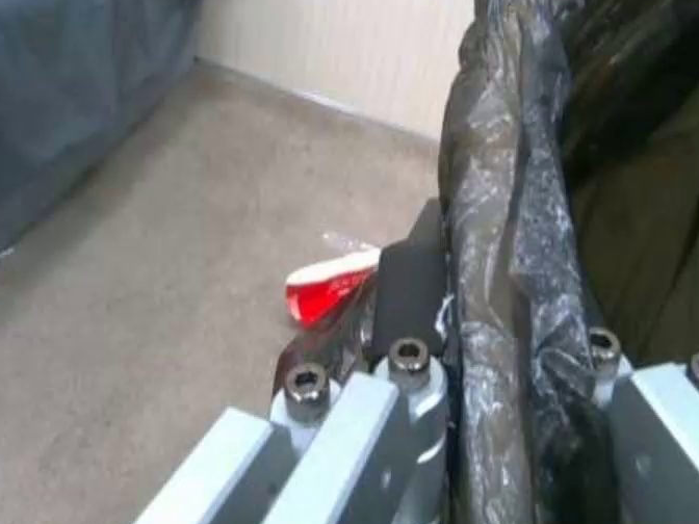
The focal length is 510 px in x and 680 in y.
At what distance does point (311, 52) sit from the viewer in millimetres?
1228

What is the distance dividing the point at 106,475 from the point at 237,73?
862mm

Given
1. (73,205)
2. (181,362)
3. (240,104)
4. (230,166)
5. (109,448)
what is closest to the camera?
(109,448)

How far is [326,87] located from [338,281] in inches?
24.67

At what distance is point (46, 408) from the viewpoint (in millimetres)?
610

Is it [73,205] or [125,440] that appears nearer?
[125,440]

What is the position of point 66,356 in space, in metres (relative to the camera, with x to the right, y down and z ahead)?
(-0.339, 0.084, 0.658)

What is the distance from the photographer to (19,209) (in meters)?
0.722

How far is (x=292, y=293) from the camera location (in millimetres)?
716

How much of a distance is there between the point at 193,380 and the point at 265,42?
2.449ft

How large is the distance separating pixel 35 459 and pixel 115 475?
0.079 m

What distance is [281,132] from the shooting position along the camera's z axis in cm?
114.1

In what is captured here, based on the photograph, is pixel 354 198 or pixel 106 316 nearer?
pixel 106 316

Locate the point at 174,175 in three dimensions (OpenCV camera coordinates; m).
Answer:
(-0.310, -0.117, 0.950)

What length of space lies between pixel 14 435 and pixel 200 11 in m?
0.832

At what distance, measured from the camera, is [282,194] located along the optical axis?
38.84 inches

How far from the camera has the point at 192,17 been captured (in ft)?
3.564

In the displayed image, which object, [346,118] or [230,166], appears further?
[346,118]

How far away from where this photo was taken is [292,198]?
0.990 m

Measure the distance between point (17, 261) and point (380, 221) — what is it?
57.6 centimetres

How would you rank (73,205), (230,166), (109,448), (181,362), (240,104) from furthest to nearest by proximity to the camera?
1. (240,104)
2. (230,166)
3. (73,205)
4. (181,362)
5. (109,448)

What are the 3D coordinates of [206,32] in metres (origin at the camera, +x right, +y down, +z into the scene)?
(-0.334, -0.407, 1.236)

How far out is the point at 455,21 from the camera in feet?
3.804
